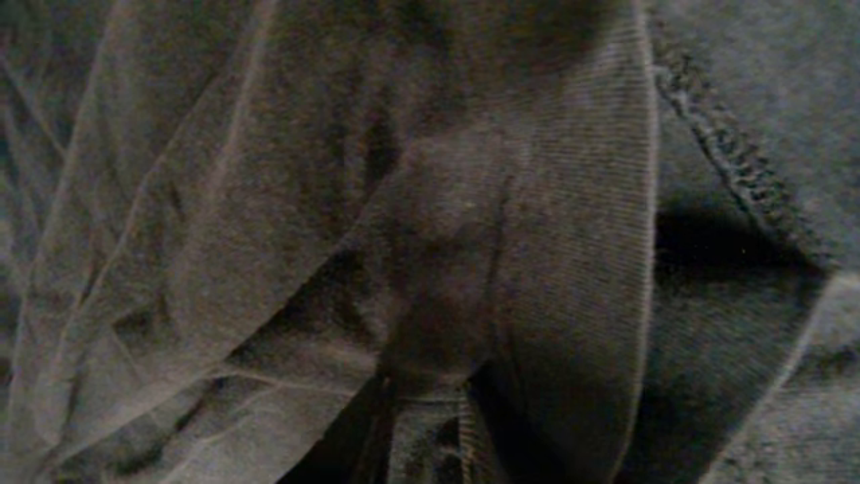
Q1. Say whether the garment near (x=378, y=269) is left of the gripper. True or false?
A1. True

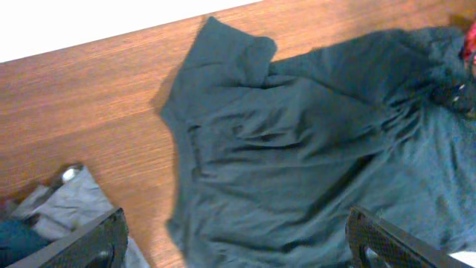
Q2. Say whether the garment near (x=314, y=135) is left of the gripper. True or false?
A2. False

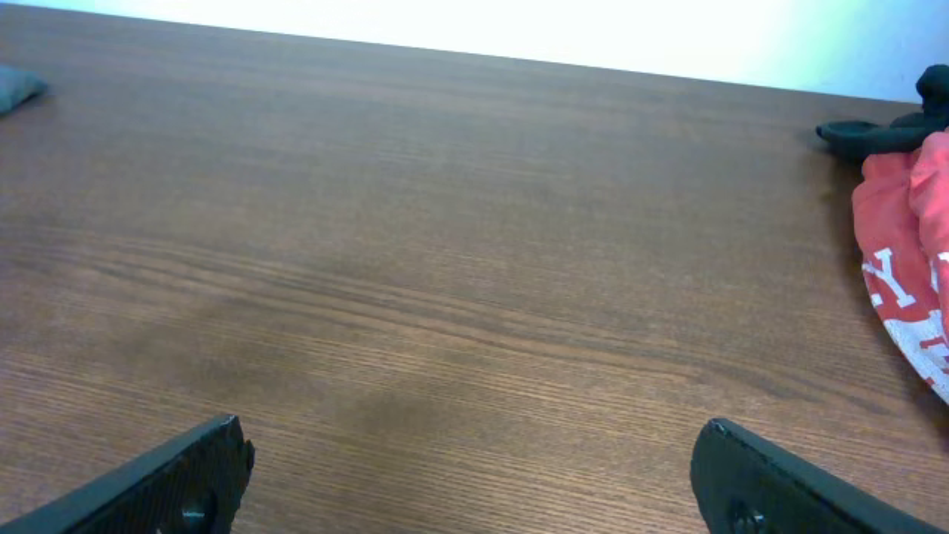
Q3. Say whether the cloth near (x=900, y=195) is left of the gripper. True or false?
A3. False

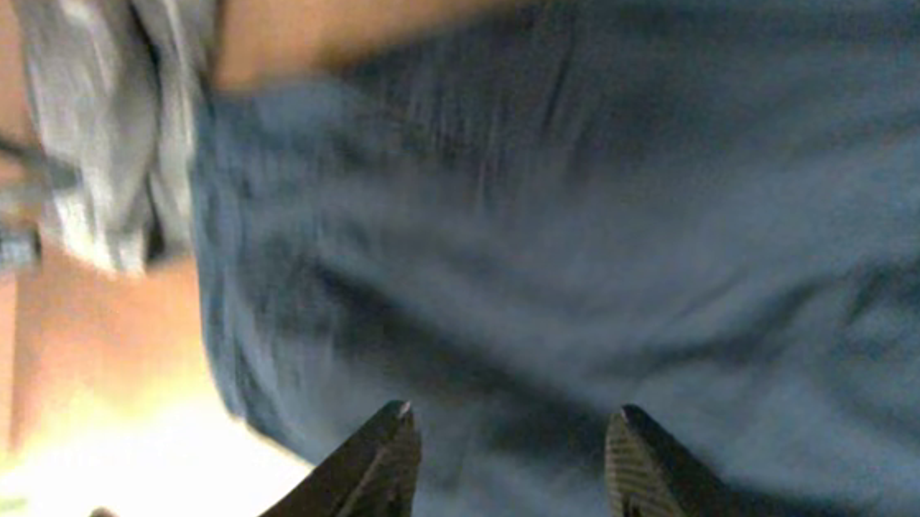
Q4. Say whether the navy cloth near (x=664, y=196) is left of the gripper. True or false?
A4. False

